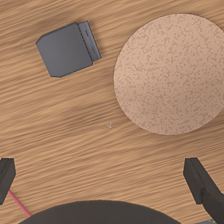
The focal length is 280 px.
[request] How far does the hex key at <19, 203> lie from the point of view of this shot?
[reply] 22.9 centimeters.
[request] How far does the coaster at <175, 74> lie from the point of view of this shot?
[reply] 19.6 centimeters.
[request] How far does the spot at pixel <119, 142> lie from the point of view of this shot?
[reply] 21.6 centimeters.
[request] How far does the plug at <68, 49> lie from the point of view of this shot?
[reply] 18.0 centimeters.
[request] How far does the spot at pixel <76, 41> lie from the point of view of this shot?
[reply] 17.9 centimeters.
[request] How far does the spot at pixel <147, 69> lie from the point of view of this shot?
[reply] 19.3 centimeters.
